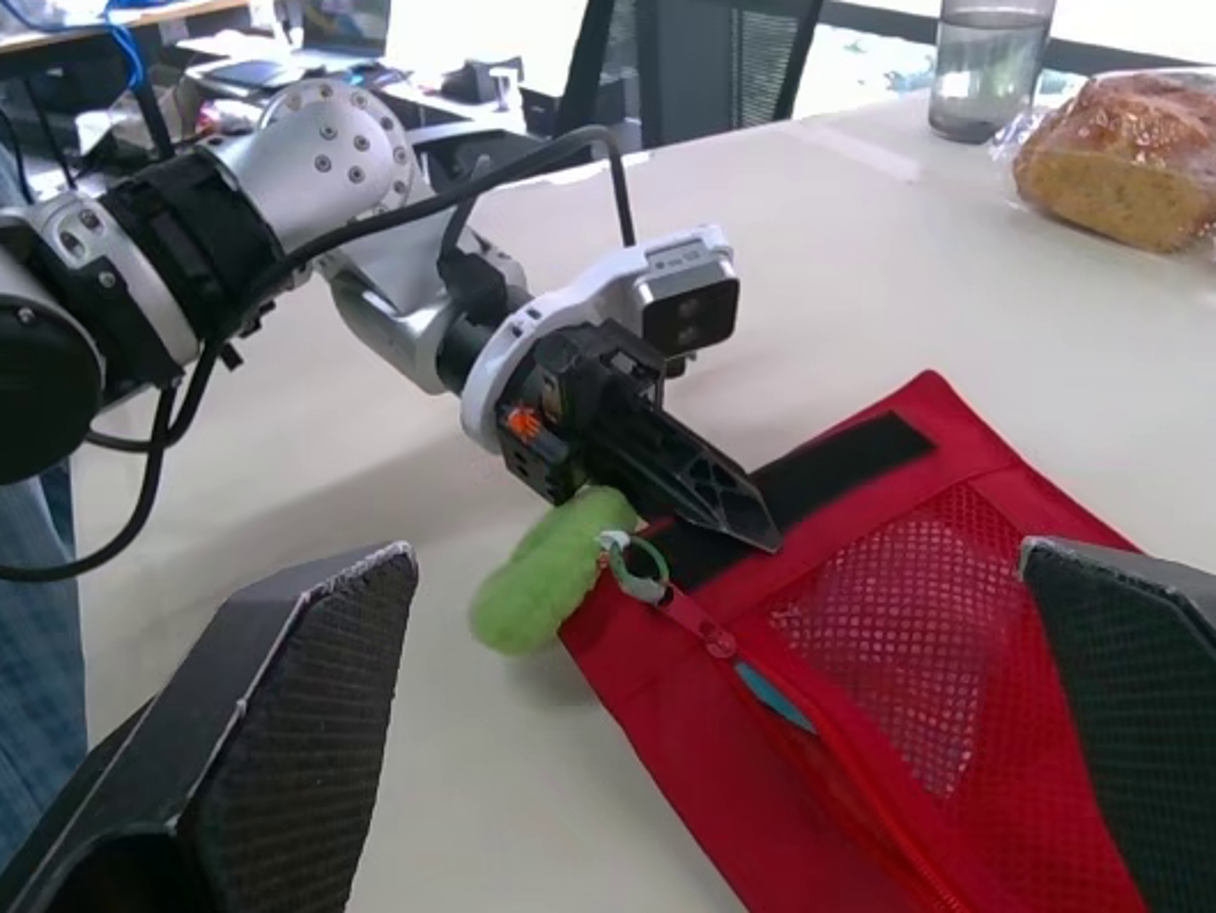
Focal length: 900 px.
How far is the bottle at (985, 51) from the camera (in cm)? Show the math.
True span ≈ 7.5 cm
Edge pixels: (939, 43), (1039, 61)
Span in pixels = √((1039 − 939)² + (61 − 43)²) = 102 px
Depth = focal length × true span / span in pixels = 900 × 7.5 / 102 = 66.2 cm
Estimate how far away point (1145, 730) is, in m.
0.078
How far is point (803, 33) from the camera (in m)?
0.896
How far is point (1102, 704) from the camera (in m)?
0.086
